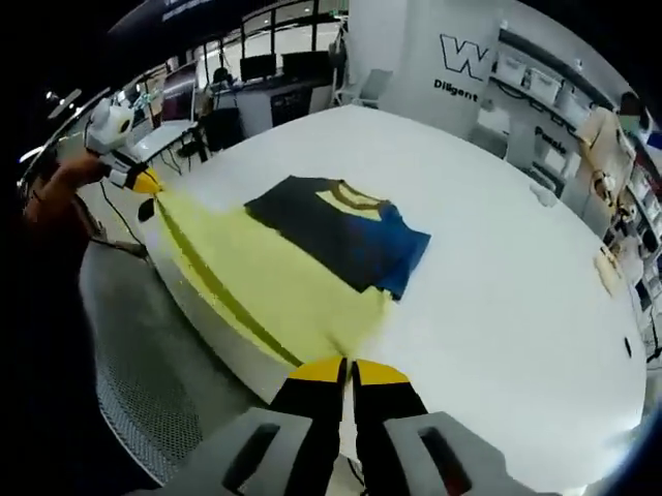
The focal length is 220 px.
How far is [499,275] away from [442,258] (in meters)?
0.136

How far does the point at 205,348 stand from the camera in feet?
0.819

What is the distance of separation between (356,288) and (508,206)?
1.843 feet

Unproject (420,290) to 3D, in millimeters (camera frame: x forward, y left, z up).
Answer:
(330, -123, -52)

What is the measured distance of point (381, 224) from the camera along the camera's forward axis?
40.2 centimetres

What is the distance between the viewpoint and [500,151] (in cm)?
148.6

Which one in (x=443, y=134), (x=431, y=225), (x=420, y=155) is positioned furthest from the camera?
(x=443, y=134)

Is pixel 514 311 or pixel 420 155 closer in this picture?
pixel 514 311

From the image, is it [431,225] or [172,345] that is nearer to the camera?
[172,345]

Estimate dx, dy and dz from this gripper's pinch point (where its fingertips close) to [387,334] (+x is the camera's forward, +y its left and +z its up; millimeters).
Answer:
(158, -50, -50)

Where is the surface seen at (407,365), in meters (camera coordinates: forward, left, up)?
(0.259, -0.085, -0.143)

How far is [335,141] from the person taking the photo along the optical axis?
0.654 metres

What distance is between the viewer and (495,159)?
74.6 centimetres

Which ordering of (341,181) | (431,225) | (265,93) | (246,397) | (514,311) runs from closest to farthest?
(246,397)
(514,311)
(431,225)
(341,181)
(265,93)

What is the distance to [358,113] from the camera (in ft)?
2.972

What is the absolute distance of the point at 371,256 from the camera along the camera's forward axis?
0.357 metres

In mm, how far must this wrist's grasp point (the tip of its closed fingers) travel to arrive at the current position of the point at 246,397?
204

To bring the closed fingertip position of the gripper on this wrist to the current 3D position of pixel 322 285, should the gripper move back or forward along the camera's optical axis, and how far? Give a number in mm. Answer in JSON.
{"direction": "forward", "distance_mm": 187}

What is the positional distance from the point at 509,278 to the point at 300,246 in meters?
0.418

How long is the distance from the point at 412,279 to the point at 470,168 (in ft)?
1.828

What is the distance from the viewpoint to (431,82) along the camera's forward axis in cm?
173.0

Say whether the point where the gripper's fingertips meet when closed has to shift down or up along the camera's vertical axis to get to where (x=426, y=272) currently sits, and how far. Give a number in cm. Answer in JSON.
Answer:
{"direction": "up", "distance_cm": 3.1}

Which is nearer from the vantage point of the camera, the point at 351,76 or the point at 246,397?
the point at 246,397

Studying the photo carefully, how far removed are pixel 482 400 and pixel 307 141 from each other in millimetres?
807

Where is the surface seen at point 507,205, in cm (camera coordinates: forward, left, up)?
(51.9, -50.6, 16.4)

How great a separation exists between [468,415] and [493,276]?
266 mm

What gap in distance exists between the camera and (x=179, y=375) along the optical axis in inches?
8.39
